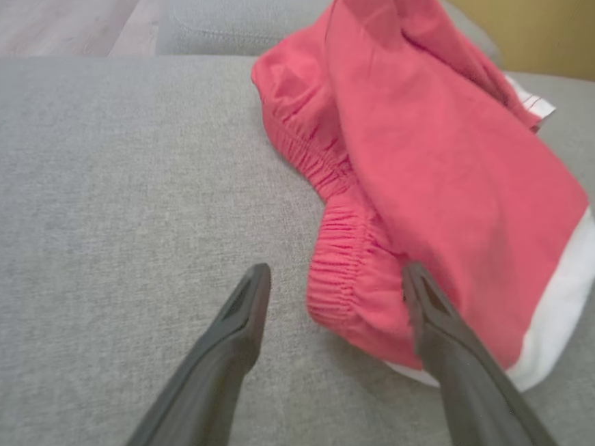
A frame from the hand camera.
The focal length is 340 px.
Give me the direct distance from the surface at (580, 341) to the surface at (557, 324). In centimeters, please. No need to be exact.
4
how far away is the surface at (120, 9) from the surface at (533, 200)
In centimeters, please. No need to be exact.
159
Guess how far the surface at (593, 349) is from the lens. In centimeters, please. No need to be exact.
13
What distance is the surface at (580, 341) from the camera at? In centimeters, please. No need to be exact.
13
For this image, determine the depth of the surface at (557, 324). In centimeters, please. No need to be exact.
11
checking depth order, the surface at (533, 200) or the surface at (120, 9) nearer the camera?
surface at (533, 200)
